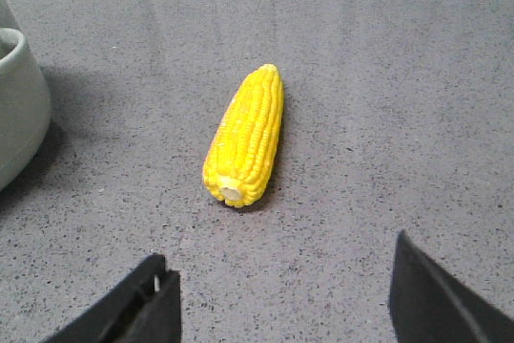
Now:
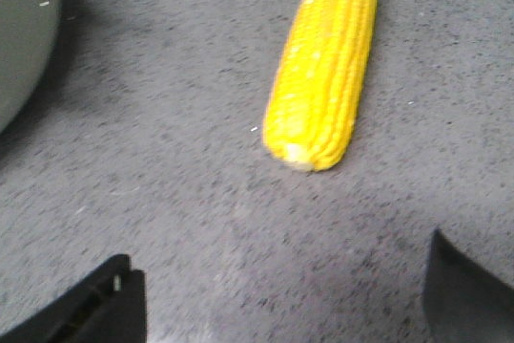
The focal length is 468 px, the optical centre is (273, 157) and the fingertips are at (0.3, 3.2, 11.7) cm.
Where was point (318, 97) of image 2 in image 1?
[241, 143]
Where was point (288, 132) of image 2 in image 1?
[219, 166]
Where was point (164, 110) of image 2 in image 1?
[126, 183]
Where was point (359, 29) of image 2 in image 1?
[270, 111]
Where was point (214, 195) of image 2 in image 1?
[164, 234]
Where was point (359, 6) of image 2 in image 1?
[268, 99]
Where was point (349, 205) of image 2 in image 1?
[275, 231]
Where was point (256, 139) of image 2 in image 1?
[199, 195]
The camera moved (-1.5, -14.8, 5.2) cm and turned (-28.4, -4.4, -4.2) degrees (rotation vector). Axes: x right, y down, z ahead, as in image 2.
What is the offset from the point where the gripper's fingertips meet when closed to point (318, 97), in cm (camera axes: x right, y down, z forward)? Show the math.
In image 1: (241, 143)
Lens distortion: small
Without the rotation = (241, 143) rotated by (28.4, 4.4, 4.2) degrees = (286, -115)
Disparity in y = -115 - 97 = -212 px
Pixels from centre = -115 - 157 = -272 px
Depth = (focal length * move down - pixels from centre * move ahead) / disparity = (468 * (-14.8) - (-272) * 5.2) / (-212) = (-6926.4 - (-1414.4)) / (-212) = -5512 / (-212) = 26.0 cm
Right of the camera = (x - centre x) * depth / focal length = (318 - 273) * 26.0 / 468 = 2.5 cm
Down from the camera = (y - centre y) * depth / focal length = (97 - 157) * 26.0 / 468 = -3.3 cm
From the fingertips = (right, down, depth) - fingertips = (2.5, -3.3, 26.0) - (0.3, 3.2, 11.7) = (2.2, -6.5, 14.3) cm
If I closed now, would that point be between the fingertips? no
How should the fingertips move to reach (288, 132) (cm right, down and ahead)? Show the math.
In image 1: (219, 166)
Lens distortion: small
Without the rotation = (219, 166) rotated by (28.4, 4.4, 4.2) degrees = (260, -87)
Disparity in y = -87 - 132 = -219 px
Pixels from centre = -87 - 157 = -244 px
Depth = (focal length * move down - pixels from centre * move ahead) / disparity = (468 * (-14.8) - (-244) * 5.2) / (-219) = (-6926.4 - (-1268.8)) / (-219) = -5657.6 / (-219) = 25.8 cm
Right of the camera = (x - centre x) * depth / focal length = (288 - 273) * 25.8 / 468 = 0.8 cm
Down from the camera = (y - centre y) * depth / focal length = (132 - 157) * 25.8 / 468 = -1.4 cm
From the fingertips = (right, down, depth) - fingertips = (0.8, -1.4, 25.8) - (0.3, 3.2, 11.7) = (0.5, -4.6, 14.1) cm
If I closed now, would that point be between the fingertips? no
